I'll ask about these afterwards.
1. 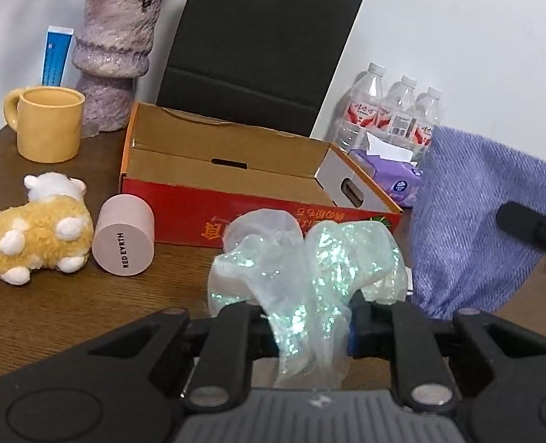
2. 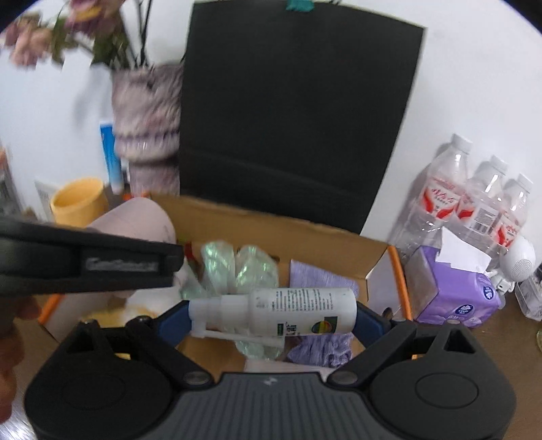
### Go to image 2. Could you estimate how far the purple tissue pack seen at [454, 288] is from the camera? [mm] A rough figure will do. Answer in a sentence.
It's roughly 251 mm from the lens.

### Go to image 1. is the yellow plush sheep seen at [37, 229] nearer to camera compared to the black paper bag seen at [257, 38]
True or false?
true

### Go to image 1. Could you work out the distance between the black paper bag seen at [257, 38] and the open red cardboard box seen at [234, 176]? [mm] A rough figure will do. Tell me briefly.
About 208 mm.

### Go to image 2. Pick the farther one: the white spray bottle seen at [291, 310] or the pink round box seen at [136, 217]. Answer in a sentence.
That's the pink round box.

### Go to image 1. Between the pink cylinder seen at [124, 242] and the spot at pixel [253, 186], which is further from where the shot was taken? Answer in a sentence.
The spot at pixel [253, 186] is more distant.

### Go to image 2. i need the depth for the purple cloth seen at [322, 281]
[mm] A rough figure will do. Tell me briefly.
Looks like 298 mm.

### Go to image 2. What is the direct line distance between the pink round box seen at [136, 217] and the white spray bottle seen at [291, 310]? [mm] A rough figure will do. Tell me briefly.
Close to 110 mm.

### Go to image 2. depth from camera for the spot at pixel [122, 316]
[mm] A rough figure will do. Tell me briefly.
Estimated at 185 mm.

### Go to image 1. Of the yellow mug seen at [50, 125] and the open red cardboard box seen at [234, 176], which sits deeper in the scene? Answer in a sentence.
The open red cardboard box is more distant.

